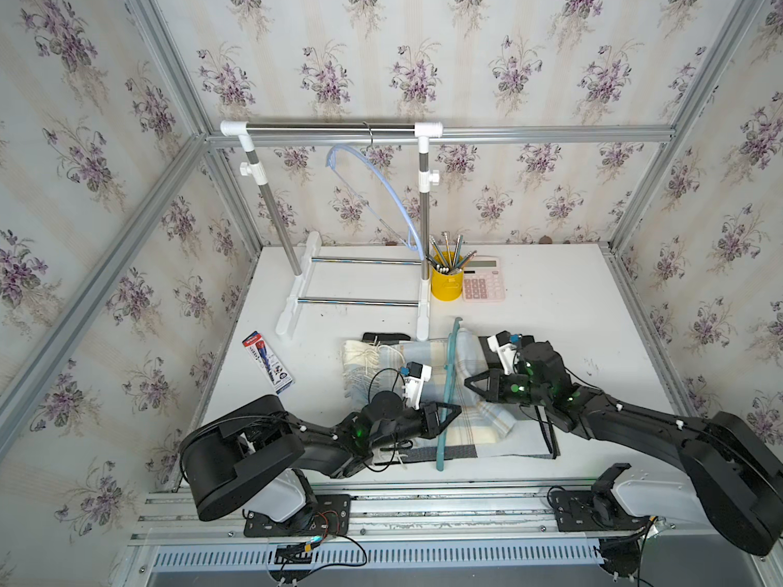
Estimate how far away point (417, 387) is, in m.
0.758
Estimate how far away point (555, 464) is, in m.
0.813
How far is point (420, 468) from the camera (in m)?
0.806
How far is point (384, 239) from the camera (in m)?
1.255
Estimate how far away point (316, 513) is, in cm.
73.9
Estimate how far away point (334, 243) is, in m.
1.263
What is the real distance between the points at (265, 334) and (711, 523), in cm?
95.8
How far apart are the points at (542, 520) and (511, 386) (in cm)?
27.1
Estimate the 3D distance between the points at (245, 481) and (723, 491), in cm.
53.7
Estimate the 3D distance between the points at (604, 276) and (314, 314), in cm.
87.7
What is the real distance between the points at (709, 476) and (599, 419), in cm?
16.9
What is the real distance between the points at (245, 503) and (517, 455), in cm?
56.0
